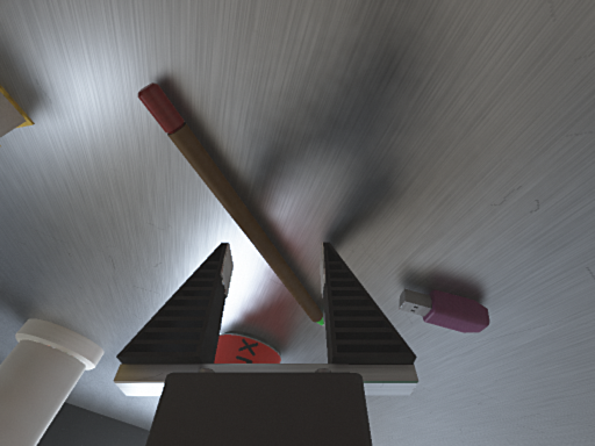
how far left or right do the fingers have to go to be in line with the pen left 1.8 centimeters
how far left or right do the fingers have to go to be in line with the plug right 7.3 centimeters
how far left or right do the fingers have to go to be in line with the spot at pixel (7, 315) left 32.4 centimeters
how far left or right do the fingers have to go to be in line with the spot at pixel (191, 85) left 2.4 centimeters
how far left or right do the fingers have to go to be in line with the spot at pixel (234, 166) left 1.4 centimeters
